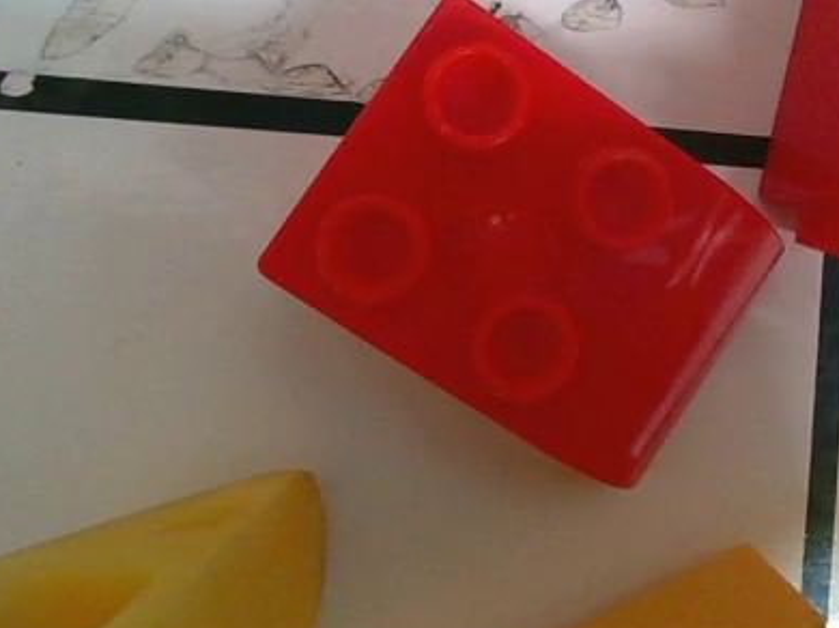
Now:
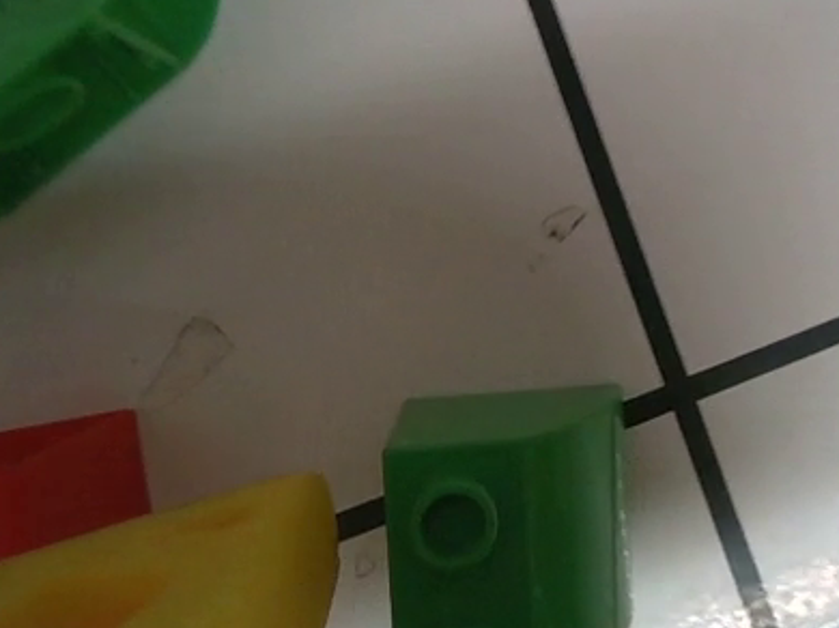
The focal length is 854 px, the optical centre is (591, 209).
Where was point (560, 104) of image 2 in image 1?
out of view
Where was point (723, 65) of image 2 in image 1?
out of view
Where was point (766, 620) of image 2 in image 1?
out of view
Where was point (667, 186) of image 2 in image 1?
out of view
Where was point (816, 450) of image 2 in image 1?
out of view
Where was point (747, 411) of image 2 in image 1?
out of view
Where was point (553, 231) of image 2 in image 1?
out of view
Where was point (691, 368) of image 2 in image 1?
out of view
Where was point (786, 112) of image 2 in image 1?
out of view
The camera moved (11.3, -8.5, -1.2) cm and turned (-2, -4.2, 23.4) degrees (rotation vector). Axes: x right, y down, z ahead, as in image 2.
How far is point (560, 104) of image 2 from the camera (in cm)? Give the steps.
In image 1: out of view, so can't triangulate
Depth ≈ 12.7 cm
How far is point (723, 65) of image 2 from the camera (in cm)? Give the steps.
In image 1: out of view, so can't triangulate
Depth ≈ 13.0 cm
